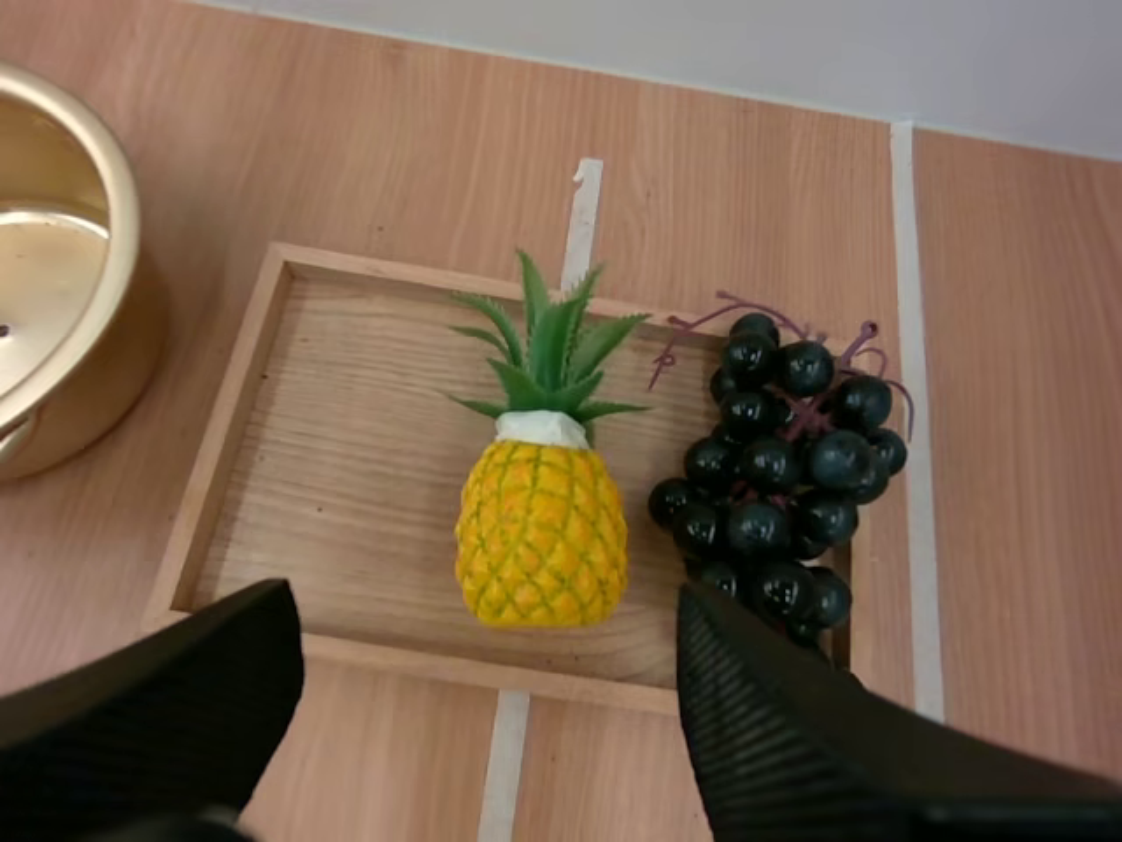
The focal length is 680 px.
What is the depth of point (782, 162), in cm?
35.2
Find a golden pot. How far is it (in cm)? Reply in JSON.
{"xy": [79, 320], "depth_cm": 21.7}
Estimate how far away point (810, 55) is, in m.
0.336
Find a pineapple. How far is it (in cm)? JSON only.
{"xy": [539, 527], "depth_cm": 21.4}
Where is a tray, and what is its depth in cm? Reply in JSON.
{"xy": [337, 455], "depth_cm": 27.4}
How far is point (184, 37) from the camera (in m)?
0.346
